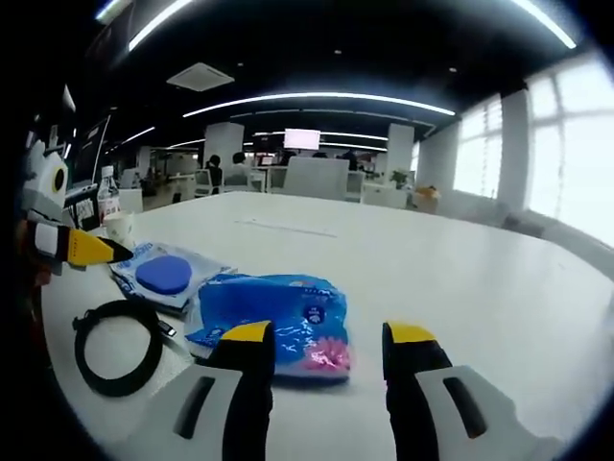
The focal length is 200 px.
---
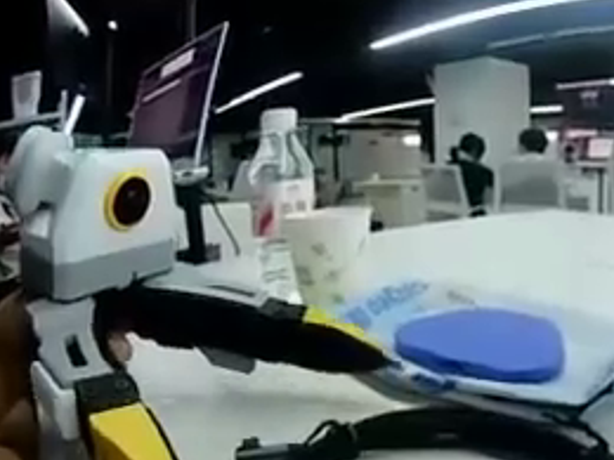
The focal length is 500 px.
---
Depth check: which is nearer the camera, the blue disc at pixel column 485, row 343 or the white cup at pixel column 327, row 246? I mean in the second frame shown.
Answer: blue disc
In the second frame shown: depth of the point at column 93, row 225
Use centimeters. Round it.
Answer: 20
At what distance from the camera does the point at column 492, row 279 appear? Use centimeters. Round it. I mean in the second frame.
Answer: 40
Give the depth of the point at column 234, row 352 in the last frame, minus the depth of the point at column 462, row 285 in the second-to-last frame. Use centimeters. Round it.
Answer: -4
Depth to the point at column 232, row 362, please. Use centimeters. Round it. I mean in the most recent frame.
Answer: 25
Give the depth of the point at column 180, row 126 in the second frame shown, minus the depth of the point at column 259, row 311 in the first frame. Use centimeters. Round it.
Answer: 65
